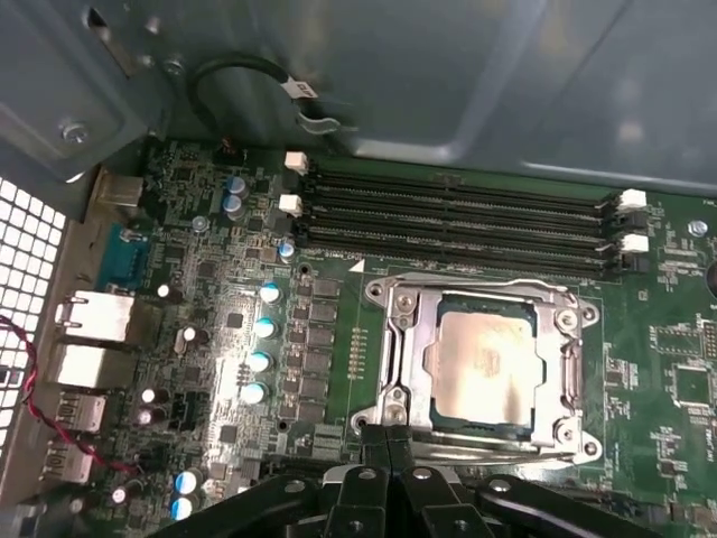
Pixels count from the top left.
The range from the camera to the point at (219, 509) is 9 cm.
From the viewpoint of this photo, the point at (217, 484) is 17 cm away.
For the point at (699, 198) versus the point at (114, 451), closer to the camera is the point at (114, 451).
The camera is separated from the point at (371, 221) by 20 cm.
